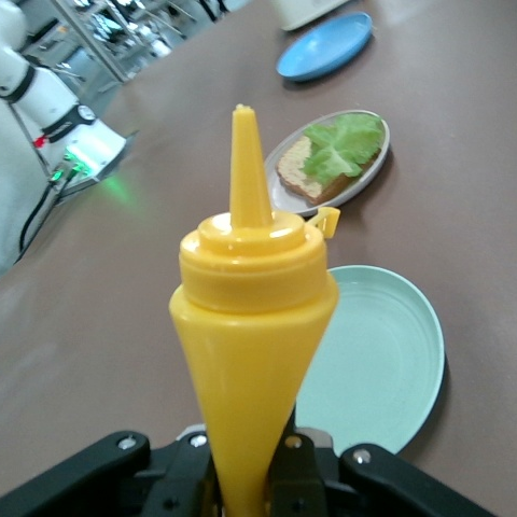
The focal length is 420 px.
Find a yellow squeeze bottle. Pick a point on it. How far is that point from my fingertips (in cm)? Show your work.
Where the fingertips would meet: at (271, 412), depth ≈ 16.4 cm
Yellow squeeze bottle: at (251, 307), depth ≈ 9.4 cm
Forward = object depth - fingertip depth = 9.4 - 16.4 = -7.0 cm
Right of the fingertips ≈ 0.0 cm
Down from the fingertips ≈ -4.9 cm
Total distance = √(forward² + right² + down²) = √((-7.0)² + 0.0² + (-4.9)²) = 8.5 cm
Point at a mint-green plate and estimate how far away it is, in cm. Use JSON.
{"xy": [374, 377], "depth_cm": 35.1}
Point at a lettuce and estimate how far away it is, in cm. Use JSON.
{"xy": [343, 145], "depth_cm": 52.2}
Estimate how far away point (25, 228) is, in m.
0.999
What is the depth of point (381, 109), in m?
0.612
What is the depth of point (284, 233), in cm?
9.7
